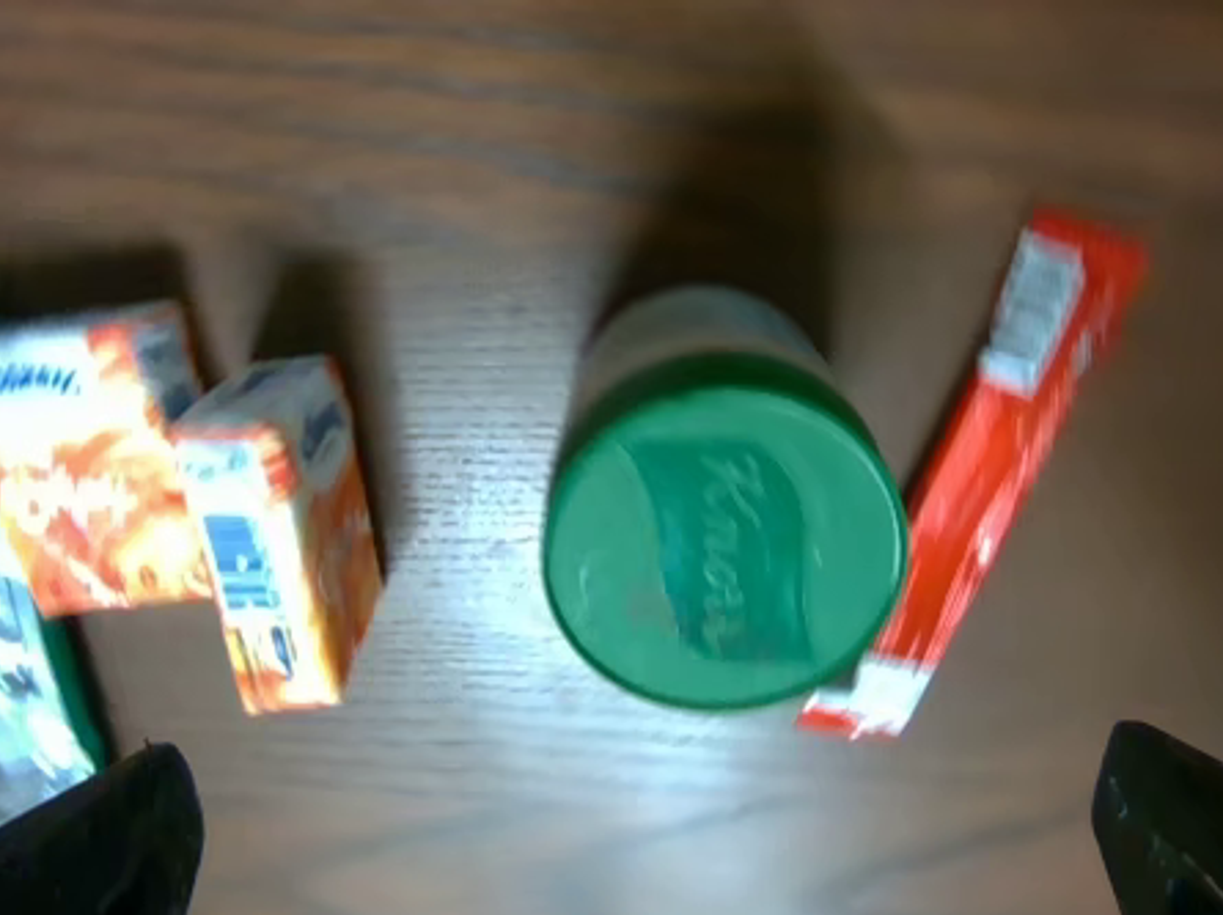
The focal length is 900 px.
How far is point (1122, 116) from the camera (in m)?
0.204
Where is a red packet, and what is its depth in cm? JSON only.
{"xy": [1073, 276], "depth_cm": 21.3}
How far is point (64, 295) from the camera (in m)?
0.226
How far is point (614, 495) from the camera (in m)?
0.153
